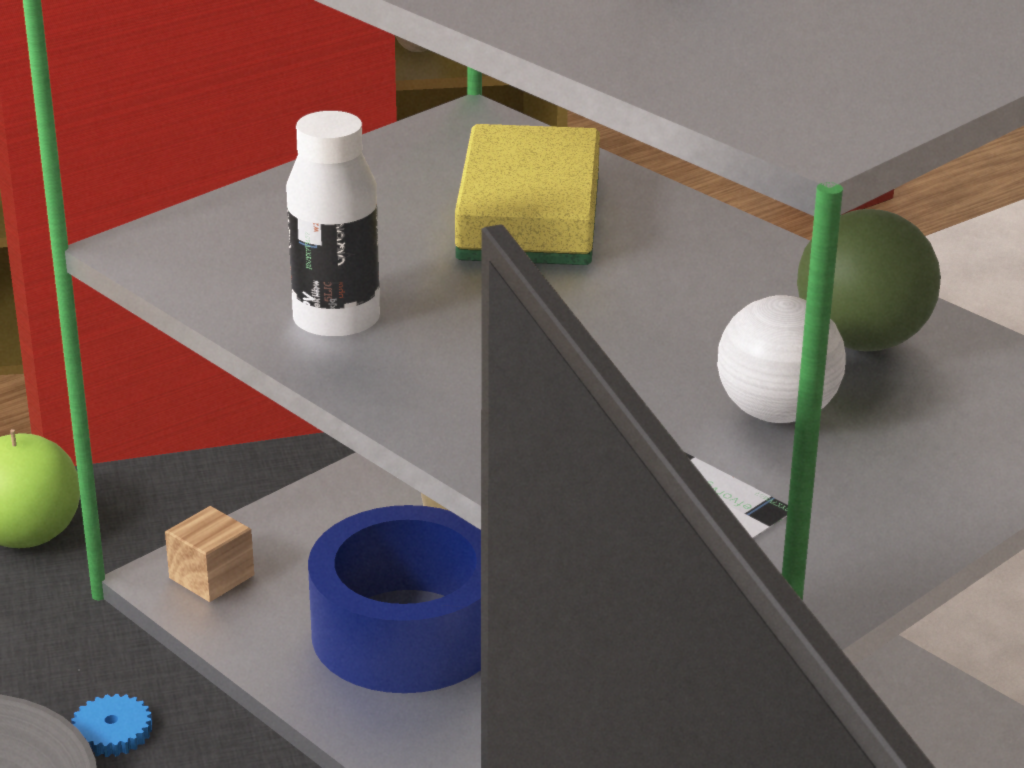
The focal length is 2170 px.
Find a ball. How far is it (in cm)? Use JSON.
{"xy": [773, 358], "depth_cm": 94.0}
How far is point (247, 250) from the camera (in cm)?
111.1
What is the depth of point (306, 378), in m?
1.005
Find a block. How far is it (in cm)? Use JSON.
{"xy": [210, 553], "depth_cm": 118.8}
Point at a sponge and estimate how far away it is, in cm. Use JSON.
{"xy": [530, 191], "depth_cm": 110.8}
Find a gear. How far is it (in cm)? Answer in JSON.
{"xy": [114, 724], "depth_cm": 112.2}
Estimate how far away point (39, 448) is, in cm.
124.6
